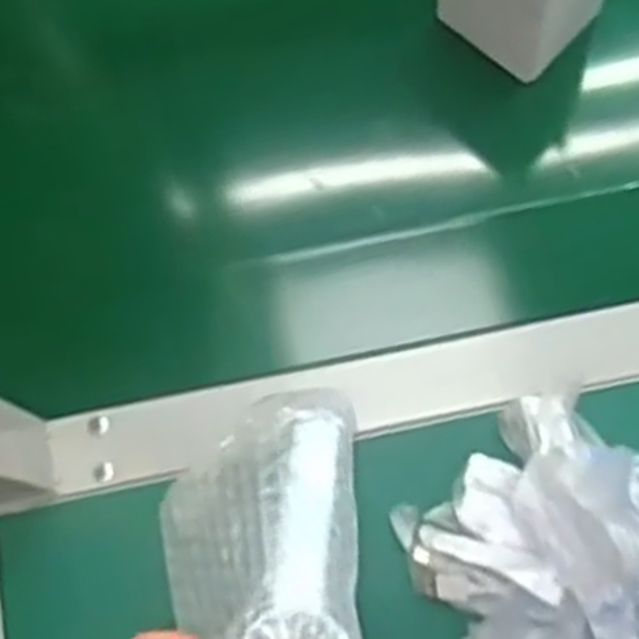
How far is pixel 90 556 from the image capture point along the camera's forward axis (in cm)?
61.7

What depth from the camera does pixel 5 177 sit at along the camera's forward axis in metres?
0.968

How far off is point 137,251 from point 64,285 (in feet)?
0.238

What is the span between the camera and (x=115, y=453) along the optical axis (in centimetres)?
59.1

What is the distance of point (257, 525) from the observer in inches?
19.67

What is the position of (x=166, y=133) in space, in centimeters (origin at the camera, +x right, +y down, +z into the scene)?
(-13.8, -17.1, 101.1)

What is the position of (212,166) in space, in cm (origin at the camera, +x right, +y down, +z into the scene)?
(-10.0, -14.6, 104.1)

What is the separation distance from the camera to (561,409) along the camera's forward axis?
1.708ft

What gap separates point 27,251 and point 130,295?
0.349 feet

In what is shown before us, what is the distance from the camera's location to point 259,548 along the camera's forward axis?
492mm

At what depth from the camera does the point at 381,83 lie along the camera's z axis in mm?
976

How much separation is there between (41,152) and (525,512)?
0.617 meters

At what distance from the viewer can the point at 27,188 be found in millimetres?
983

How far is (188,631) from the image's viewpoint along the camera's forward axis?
51.3 cm

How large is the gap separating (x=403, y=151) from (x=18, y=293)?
0.374 meters

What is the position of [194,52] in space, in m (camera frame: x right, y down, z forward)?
(-0.108, -0.235, 0.963)

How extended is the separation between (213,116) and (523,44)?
47.2 cm
